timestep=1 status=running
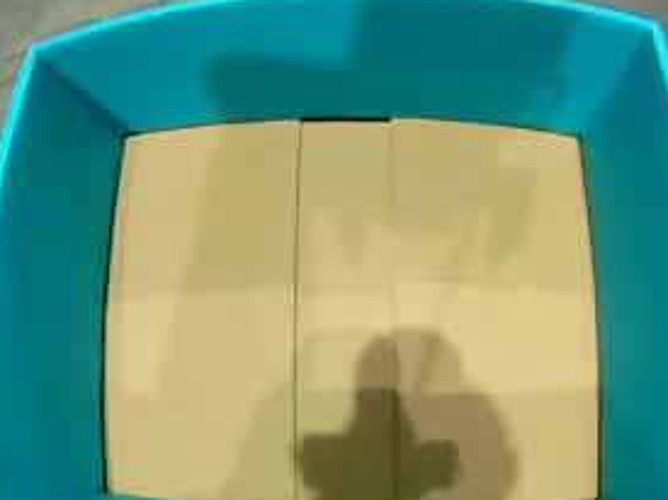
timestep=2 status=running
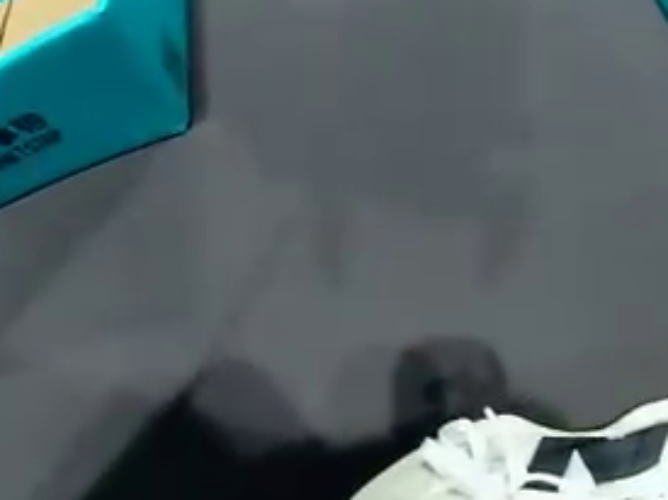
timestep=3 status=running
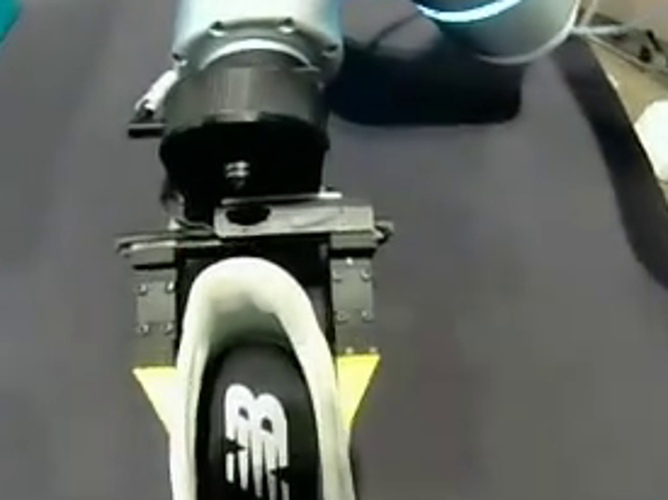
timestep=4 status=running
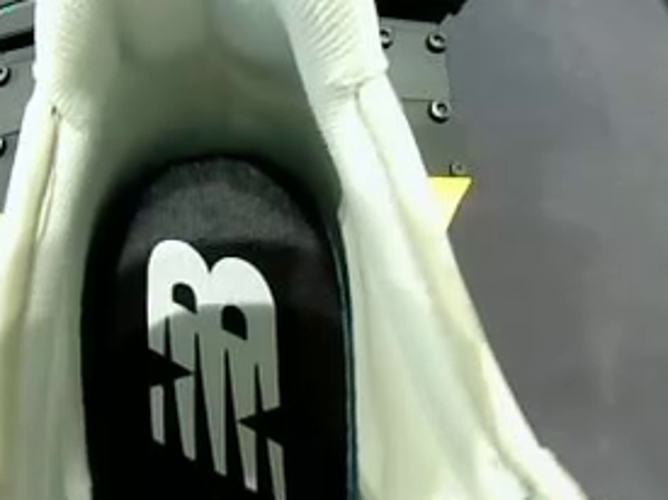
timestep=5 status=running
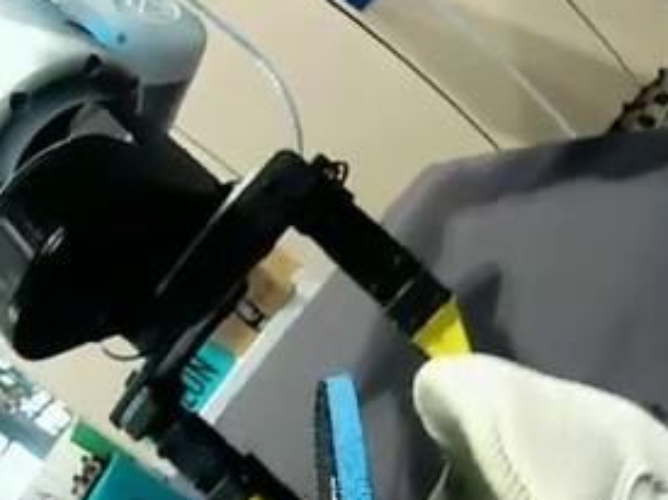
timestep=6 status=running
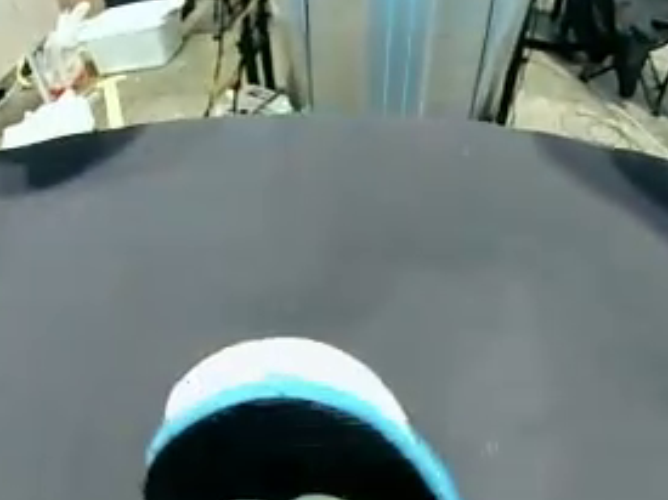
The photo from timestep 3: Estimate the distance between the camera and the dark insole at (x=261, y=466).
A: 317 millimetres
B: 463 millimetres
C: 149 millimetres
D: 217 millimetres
D: 217 millimetres

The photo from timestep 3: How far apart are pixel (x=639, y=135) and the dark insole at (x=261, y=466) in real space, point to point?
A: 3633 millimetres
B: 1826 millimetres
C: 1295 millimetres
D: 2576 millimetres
B: 1826 millimetres

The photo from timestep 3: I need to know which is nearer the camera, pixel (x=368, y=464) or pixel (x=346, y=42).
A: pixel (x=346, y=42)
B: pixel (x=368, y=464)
B: pixel (x=368, y=464)

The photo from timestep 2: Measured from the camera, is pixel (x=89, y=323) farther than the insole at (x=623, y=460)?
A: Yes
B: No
A: Yes

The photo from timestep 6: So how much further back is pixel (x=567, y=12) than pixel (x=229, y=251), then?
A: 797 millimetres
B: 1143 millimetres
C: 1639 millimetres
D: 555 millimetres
C: 1639 millimetres

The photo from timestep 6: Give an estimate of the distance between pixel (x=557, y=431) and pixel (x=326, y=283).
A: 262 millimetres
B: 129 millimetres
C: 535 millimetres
B: 129 millimetres

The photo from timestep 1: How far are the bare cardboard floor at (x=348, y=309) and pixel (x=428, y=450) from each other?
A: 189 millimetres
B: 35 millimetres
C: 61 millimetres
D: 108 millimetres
D: 108 millimetres

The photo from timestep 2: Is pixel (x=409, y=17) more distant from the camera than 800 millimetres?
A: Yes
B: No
B: No

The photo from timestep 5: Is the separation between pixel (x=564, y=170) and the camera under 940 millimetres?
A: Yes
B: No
A: Yes

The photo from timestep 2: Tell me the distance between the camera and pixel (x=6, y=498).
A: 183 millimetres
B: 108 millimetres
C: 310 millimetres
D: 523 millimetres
C: 310 millimetres

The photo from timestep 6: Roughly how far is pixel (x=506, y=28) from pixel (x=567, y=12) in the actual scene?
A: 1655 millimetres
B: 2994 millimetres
A: 1655 millimetres

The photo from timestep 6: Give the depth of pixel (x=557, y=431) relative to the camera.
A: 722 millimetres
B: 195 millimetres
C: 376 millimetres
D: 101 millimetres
B: 195 millimetres

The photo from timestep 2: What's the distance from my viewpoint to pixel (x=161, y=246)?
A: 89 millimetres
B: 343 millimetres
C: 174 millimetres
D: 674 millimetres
B: 343 millimetres

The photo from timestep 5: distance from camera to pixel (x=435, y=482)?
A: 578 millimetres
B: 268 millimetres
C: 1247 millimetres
B: 268 millimetres

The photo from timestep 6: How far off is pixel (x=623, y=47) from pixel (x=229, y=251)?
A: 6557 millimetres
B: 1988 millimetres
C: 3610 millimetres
B: 1988 millimetres

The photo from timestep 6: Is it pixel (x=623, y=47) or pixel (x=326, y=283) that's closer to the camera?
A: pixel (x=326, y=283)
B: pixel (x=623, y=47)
A: pixel (x=326, y=283)

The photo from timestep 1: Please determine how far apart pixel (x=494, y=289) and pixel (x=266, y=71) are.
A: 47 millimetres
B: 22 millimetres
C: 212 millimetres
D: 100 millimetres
C: 212 millimetres

